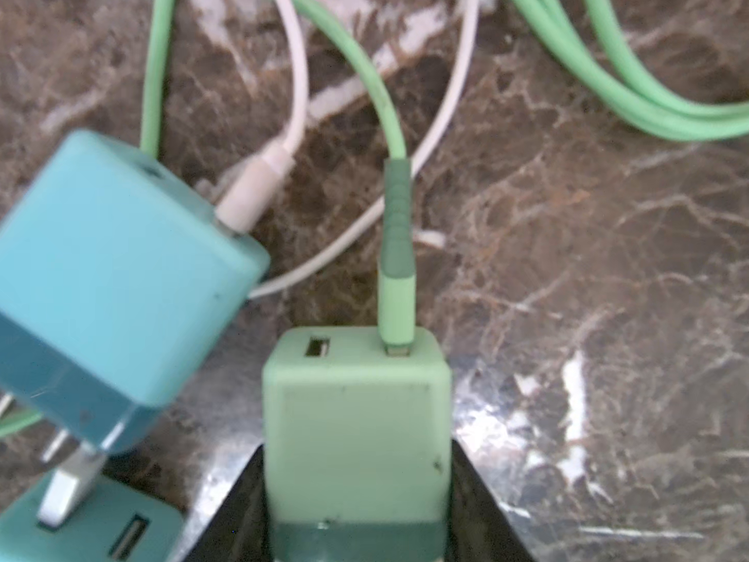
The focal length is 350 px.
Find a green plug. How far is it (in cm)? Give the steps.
Position in the image: (355, 406)
Endpoints: (265, 447), (450, 445)
Apparent size = sqrt((450 - 265)^2 + (447 - 445)^2) = 185 px
Actual size: about 3.8 cm
Distance = focal length * actual size / apparent size = 350 * 3.8 / 185 = 7.2 cm
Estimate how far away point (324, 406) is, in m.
0.069
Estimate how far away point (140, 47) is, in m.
0.081
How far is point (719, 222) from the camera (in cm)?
9.0
